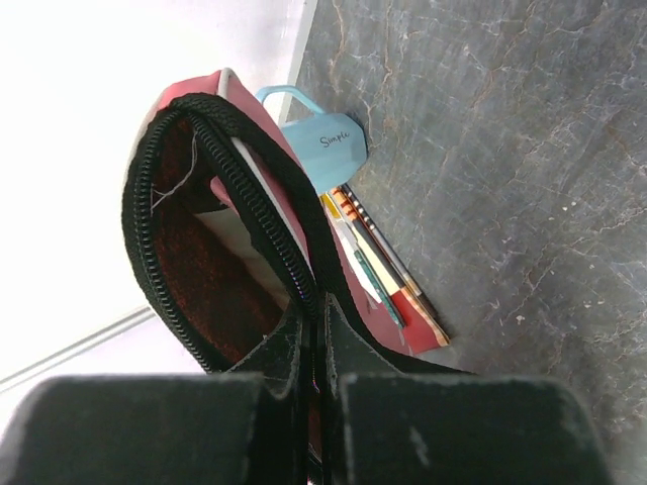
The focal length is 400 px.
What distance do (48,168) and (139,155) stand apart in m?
0.40

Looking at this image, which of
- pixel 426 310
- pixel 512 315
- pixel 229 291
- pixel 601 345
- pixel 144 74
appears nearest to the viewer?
pixel 229 291

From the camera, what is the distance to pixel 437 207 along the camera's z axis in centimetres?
37.2

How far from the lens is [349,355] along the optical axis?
8.5cm

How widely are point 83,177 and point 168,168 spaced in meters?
0.41

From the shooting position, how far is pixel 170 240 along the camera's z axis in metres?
0.14

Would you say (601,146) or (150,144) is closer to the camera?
(150,144)

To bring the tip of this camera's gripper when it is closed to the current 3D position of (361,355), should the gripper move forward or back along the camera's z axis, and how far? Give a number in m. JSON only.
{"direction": "back", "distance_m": 0.064}

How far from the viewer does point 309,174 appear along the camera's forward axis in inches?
14.44

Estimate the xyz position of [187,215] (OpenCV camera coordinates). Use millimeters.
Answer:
(-47, -10, 139)

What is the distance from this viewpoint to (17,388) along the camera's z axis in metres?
0.77

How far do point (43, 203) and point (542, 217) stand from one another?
1.728 ft

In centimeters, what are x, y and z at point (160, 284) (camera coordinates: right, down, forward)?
(-5.1, 1.3, 12.5)

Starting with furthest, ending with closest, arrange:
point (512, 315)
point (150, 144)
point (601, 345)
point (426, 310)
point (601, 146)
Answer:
point (426, 310) → point (512, 315) → point (601, 345) → point (601, 146) → point (150, 144)

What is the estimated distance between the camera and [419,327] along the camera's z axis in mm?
473

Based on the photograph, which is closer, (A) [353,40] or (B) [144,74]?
(A) [353,40]

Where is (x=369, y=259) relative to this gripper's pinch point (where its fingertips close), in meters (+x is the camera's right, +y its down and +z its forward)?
(0.062, -0.001, 0.351)

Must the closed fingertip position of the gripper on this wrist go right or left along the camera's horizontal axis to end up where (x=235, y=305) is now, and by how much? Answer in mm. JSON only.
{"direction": "left", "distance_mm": 31}

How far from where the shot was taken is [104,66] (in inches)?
14.15

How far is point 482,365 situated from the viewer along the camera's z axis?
1.361 feet

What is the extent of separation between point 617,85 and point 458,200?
0.478 ft

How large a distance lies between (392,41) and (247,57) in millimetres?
191

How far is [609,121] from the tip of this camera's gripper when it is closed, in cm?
20.9

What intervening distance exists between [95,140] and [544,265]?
1.501ft

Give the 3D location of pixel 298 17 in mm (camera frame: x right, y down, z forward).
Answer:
(-24, -241, 418)

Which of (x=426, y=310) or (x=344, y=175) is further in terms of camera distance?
(x=426, y=310)

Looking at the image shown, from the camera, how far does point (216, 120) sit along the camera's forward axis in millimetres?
117
